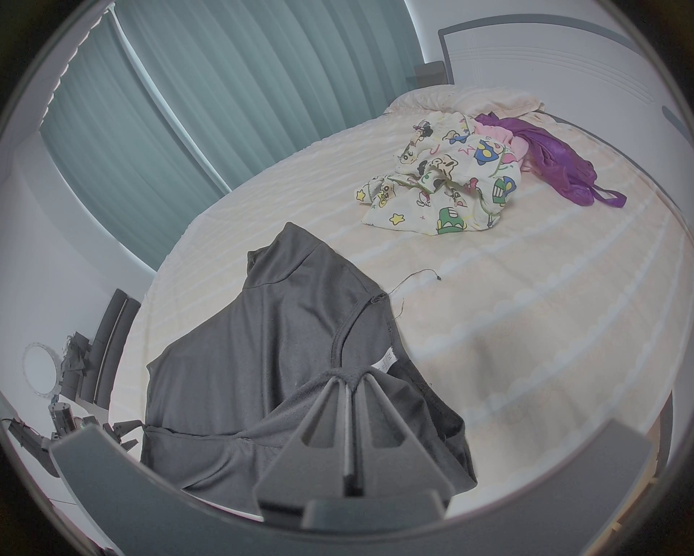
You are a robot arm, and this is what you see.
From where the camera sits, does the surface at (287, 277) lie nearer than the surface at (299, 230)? yes
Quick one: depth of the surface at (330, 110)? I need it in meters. Roughly 1.059 m from the viewpoint.
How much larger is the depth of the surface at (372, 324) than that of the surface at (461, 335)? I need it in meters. Roughly 0.041 m.
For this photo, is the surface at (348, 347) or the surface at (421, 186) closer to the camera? The closer one is the surface at (348, 347).
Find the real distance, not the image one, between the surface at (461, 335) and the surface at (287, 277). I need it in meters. Just about 0.256 m.
